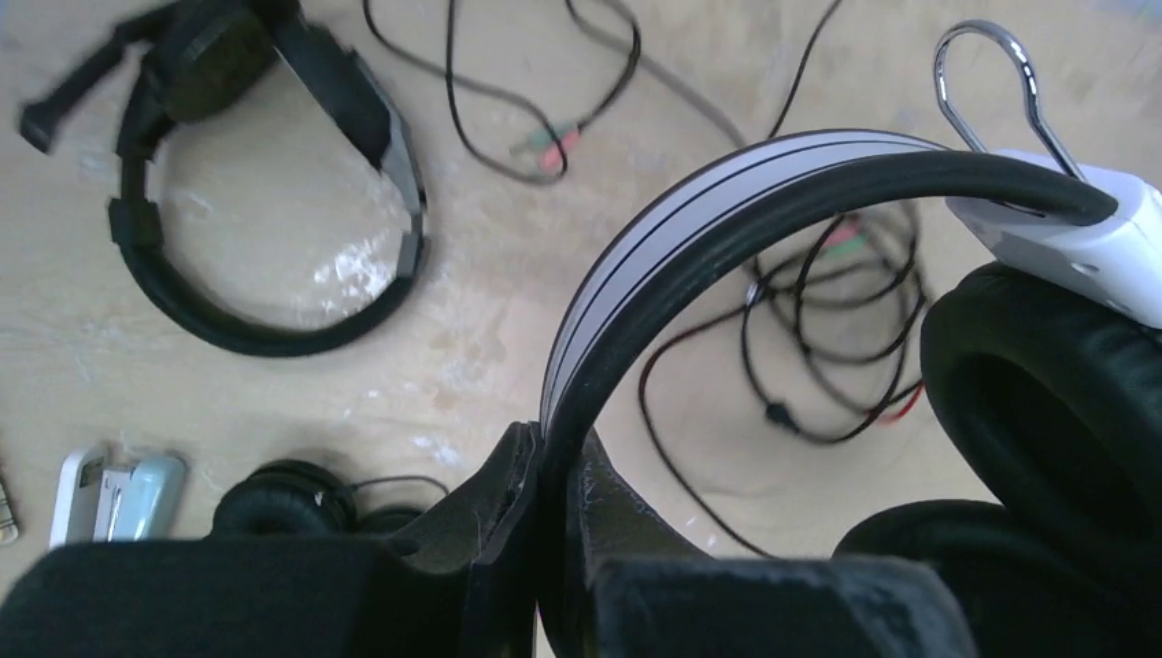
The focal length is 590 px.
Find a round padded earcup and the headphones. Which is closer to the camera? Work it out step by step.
Round padded earcup: pixel (1039, 362), depth ≈ 13.8 cm
Headphones: pixel (219, 40), depth ≈ 28.2 cm
Comparison: 13.8 < 28.2
Closer: round padded earcup
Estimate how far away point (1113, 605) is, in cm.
15.4
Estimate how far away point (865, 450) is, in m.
0.437
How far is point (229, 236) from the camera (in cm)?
34.7
